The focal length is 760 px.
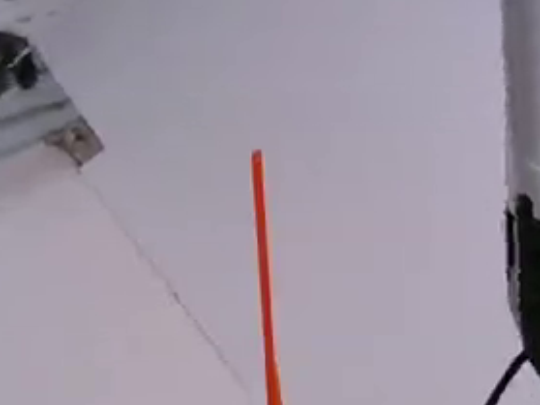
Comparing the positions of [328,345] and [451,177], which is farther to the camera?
[328,345]

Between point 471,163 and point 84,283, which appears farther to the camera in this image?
point 471,163

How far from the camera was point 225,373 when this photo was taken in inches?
33.87

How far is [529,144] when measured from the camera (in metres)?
0.247

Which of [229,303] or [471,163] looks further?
[229,303]

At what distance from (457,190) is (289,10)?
25.4 centimetres

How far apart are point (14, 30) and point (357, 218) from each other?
1.804 ft

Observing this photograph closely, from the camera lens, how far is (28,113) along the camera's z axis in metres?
0.729

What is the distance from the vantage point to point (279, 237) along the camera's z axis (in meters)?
0.836

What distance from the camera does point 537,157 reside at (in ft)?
0.803

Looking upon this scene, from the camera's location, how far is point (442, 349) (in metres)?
0.848

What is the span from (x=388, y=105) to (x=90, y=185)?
331 mm

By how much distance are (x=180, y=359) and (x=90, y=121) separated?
0.273 meters

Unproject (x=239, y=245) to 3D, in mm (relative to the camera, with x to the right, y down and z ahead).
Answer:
(-34, 49, 843)

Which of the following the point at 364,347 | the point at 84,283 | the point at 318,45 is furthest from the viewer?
the point at 364,347

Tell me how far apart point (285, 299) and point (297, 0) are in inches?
12.47

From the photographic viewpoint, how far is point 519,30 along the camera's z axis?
0.249 meters

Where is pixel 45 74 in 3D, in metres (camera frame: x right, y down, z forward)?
(-0.233, -0.131, 0.808)

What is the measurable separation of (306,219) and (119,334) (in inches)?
9.55

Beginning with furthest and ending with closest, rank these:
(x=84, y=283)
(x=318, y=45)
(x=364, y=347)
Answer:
(x=364, y=347) → (x=318, y=45) → (x=84, y=283)

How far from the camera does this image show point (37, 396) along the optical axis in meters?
0.553

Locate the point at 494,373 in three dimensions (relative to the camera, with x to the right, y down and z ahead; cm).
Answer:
(25.7, 19.5, 84.8)

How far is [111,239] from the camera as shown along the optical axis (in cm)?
81.1
